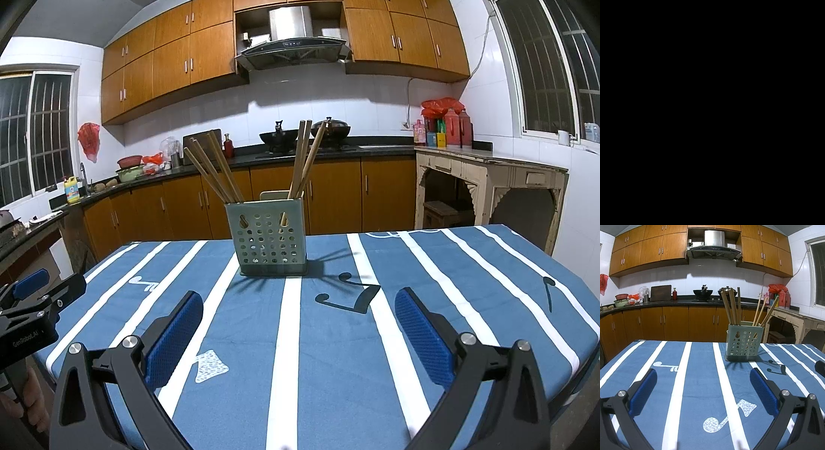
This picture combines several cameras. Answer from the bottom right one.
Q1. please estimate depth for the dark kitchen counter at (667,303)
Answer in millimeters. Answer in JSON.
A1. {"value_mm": 1495}

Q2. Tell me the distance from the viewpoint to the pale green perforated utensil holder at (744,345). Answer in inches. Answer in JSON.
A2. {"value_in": 16.2}

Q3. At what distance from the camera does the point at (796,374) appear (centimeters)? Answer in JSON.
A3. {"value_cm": 33.6}

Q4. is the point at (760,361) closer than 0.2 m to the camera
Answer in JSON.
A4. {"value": false}

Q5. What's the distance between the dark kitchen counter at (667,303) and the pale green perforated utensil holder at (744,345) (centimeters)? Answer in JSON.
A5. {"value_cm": 142.7}

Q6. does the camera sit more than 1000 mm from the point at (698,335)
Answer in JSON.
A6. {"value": true}

